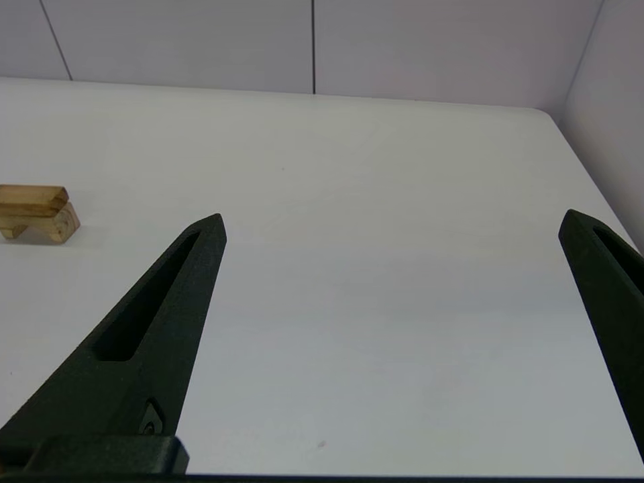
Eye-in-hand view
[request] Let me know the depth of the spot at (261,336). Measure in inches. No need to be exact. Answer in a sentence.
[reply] Along the camera's viewing axis, the spot at (261,336) is 12 inches out.
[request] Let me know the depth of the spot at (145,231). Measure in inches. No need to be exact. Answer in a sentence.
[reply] Along the camera's viewing axis, the spot at (145,231) is 16 inches out.
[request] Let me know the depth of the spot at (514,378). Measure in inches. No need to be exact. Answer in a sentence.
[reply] Along the camera's viewing axis, the spot at (514,378) is 11 inches out.
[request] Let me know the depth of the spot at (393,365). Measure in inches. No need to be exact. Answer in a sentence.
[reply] Along the camera's viewing axis, the spot at (393,365) is 12 inches out.
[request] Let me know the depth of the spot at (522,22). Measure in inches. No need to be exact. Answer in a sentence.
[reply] Along the camera's viewing axis, the spot at (522,22) is 22 inches out.
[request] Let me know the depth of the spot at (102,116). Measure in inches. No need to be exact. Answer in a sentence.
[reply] Along the camera's viewing axis, the spot at (102,116) is 24 inches out.
